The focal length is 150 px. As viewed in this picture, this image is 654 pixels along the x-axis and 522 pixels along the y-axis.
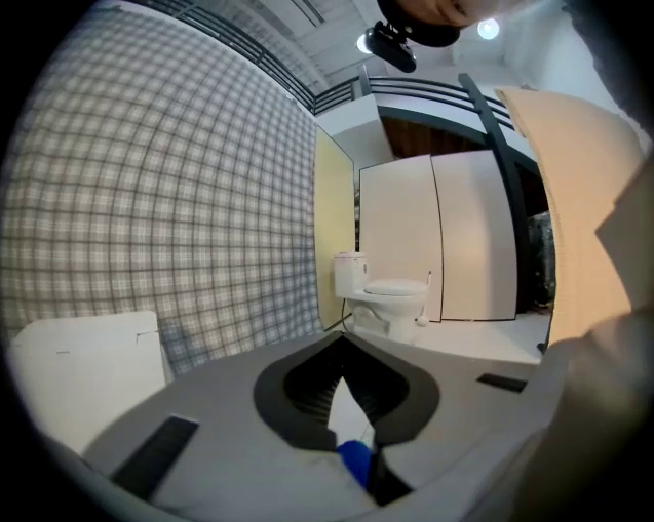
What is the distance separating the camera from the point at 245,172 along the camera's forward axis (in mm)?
602

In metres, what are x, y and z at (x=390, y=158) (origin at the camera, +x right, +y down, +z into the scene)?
(1.029, -1.698, 2.140)

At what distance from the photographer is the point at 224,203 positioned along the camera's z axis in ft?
1.767

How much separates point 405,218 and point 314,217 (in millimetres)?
948

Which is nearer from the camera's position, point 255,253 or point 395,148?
point 255,253

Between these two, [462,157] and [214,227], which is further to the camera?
[462,157]

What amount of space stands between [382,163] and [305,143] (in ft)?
3.437

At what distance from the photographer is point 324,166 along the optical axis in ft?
3.673

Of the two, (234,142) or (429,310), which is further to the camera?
(429,310)

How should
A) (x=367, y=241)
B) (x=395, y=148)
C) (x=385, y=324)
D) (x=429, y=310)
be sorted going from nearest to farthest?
1. (x=385, y=324)
2. (x=429, y=310)
3. (x=367, y=241)
4. (x=395, y=148)

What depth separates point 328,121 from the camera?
182.8 centimetres

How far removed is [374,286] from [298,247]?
54.2 cm

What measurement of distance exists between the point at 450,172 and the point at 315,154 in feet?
4.383

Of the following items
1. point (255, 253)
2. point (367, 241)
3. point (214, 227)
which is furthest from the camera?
point (367, 241)

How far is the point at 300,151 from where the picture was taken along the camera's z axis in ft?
2.894

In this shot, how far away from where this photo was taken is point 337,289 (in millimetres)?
1067

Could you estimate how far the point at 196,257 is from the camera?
463mm

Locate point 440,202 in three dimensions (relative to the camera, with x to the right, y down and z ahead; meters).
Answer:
(1.097, -0.571, 1.224)

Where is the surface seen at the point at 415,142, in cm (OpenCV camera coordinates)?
(139.7, -193.1, 189.0)

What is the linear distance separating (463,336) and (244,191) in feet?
5.498

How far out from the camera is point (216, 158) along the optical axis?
0.480m

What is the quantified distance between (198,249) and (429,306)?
66.04 inches

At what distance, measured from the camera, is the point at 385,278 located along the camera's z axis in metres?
1.486
